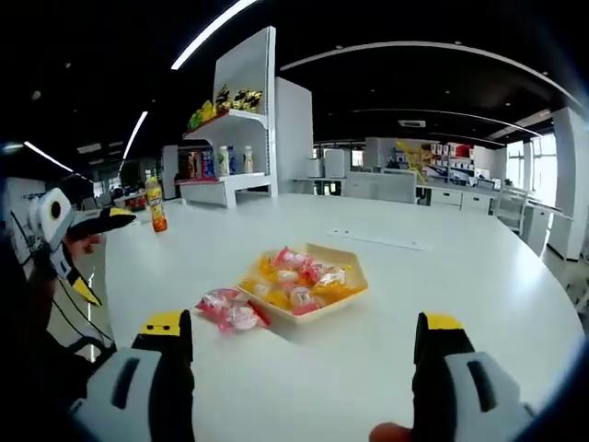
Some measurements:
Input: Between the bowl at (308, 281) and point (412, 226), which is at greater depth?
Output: point (412, 226)
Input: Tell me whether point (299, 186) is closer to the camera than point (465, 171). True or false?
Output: true
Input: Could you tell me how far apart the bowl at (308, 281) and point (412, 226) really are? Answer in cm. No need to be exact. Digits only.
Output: 48
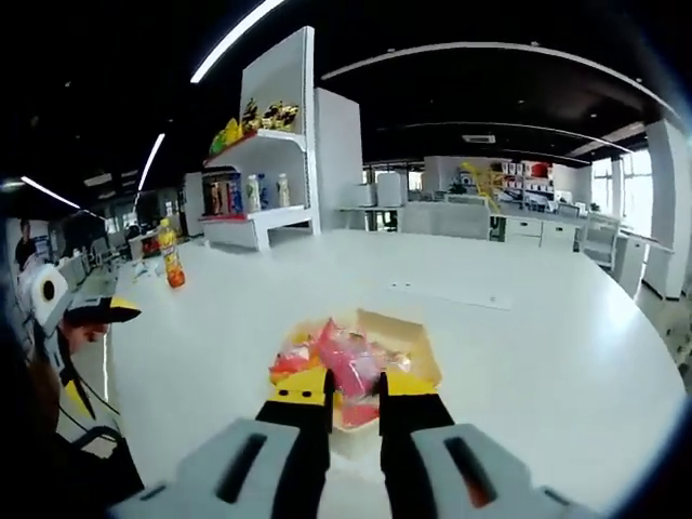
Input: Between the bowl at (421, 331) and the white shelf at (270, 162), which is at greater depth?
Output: white shelf
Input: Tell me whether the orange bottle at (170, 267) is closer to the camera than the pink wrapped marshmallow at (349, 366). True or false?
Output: false
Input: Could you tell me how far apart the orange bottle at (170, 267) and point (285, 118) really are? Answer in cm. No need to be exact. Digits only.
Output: 88
